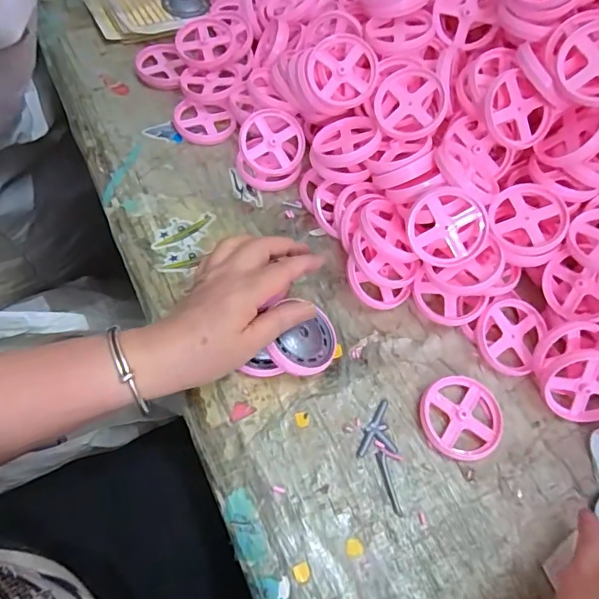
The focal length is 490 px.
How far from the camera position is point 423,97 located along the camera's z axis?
1.380ft

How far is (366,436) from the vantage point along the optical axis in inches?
14.95

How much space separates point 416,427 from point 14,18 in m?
0.43

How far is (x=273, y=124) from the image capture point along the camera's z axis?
49.1cm

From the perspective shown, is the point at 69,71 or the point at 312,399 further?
the point at 69,71

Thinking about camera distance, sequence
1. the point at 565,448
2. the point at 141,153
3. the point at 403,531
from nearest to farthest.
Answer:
the point at 403,531 → the point at 565,448 → the point at 141,153

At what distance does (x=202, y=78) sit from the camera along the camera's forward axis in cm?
52.9

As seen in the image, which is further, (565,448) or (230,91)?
(230,91)

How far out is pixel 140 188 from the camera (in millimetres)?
473

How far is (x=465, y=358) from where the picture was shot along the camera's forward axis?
1.371ft

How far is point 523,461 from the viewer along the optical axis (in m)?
0.38

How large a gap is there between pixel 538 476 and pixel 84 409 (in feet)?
1.09

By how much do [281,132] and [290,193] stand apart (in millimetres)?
61

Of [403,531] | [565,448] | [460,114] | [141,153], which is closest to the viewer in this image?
[403,531]

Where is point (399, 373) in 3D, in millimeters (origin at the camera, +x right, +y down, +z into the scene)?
(85, 62, 407)

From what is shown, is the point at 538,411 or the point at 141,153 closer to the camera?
the point at 538,411

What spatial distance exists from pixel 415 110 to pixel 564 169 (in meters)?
0.14

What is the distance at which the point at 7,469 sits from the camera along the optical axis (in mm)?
407

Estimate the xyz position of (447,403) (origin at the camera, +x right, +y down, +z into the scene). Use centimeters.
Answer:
(12.1, 8.4, 39.2)

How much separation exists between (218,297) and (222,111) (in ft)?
0.92

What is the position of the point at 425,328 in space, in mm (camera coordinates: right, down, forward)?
(114, 25, 432)

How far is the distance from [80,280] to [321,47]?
0.69 meters

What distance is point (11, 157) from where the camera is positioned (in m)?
0.62
